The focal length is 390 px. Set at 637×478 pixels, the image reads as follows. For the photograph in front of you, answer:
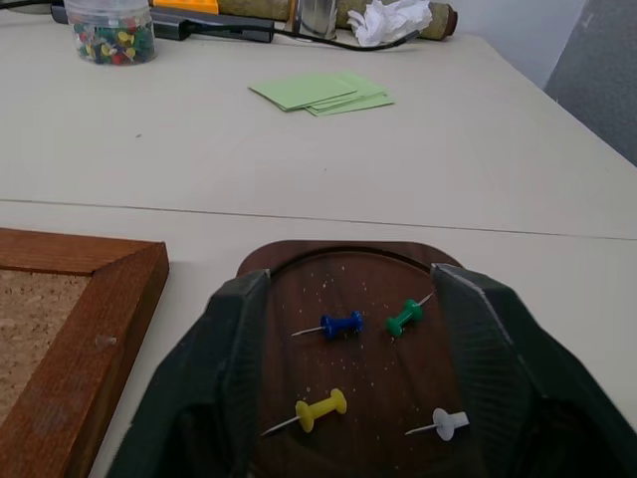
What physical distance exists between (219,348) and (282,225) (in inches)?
5.54

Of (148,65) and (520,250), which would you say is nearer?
(520,250)

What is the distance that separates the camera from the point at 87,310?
128mm

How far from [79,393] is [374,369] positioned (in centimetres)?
9.1

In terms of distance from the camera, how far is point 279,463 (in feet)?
0.359

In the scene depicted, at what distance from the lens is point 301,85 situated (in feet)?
1.170

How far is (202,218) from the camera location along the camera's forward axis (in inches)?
7.87

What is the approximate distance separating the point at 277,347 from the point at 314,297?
2.9cm

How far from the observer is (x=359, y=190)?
0.240 metres

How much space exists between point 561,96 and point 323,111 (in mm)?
539

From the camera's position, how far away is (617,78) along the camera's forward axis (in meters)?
0.544

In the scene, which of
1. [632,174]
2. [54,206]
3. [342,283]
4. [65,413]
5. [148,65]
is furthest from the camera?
[148,65]

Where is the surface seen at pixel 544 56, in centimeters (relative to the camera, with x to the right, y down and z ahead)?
(39.2, -31.0, 65.7)

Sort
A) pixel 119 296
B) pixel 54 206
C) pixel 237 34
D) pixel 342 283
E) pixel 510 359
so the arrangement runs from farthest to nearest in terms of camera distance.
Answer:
pixel 237 34 → pixel 54 206 → pixel 342 283 → pixel 119 296 → pixel 510 359

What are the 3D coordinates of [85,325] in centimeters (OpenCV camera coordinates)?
(-7.3, 2.7, 12.4)

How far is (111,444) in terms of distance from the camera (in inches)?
4.40

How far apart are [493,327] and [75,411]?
105mm

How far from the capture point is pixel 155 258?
0.149m

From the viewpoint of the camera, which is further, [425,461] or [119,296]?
[119,296]

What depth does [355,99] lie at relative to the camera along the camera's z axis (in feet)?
1.140

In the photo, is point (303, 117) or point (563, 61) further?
point (563, 61)

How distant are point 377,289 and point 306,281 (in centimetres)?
3.1

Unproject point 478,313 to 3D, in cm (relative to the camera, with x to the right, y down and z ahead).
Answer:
(3.2, 1.4, 7.6)
